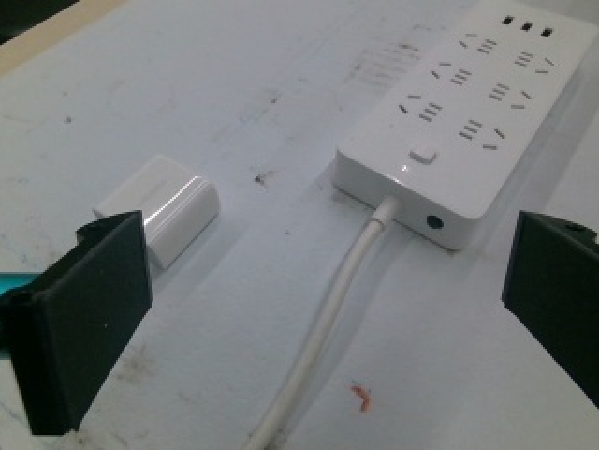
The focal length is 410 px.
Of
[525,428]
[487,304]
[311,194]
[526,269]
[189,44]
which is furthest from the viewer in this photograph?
[189,44]

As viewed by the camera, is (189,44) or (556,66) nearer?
(556,66)

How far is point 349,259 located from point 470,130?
10.6 cm

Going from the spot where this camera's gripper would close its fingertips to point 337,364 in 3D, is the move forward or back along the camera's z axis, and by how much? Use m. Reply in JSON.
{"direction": "forward", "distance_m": 0.075}

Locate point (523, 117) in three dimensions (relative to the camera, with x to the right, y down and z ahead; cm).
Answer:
(13.1, -6.3, 23.9)

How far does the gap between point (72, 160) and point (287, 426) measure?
0.711ft

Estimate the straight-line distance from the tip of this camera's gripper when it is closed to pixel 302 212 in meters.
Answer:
0.126

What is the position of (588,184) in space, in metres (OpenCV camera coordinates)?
(0.174, -0.024, 0.247)

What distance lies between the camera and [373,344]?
193mm

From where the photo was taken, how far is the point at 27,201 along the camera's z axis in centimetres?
24.8

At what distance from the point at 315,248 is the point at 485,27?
211mm

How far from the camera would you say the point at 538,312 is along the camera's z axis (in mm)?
93

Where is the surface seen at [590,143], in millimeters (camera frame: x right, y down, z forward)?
(189, -53, 266)

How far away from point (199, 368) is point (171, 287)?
0.152 ft

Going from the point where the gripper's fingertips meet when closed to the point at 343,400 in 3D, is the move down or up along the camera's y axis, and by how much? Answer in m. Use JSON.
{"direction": "down", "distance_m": 0.070}

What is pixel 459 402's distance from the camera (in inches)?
7.01

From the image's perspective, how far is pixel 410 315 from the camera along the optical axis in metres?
0.201

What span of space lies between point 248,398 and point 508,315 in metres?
0.131

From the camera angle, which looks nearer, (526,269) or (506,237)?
(526,269)

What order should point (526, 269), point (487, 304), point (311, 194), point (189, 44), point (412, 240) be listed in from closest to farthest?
point (526, 269), point (487, 304), point (412, 240), point (311, 194), point (189, 44)

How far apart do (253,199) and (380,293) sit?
9.3 centimetres

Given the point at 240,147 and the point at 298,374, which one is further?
the point at 240,147

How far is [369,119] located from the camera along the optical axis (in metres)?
0.239

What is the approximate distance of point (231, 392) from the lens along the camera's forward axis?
0.182m

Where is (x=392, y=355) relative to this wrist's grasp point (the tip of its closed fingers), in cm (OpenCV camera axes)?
(3.6, 5.3, 7.6)

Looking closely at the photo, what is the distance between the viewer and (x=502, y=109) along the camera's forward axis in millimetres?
243

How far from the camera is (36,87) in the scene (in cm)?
31.4
